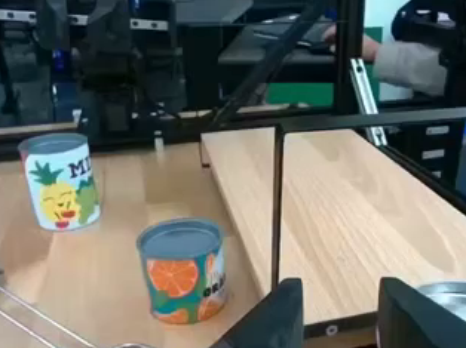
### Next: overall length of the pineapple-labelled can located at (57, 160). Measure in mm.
about 100 mm

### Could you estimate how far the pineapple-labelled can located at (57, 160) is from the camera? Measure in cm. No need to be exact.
about 46 cm

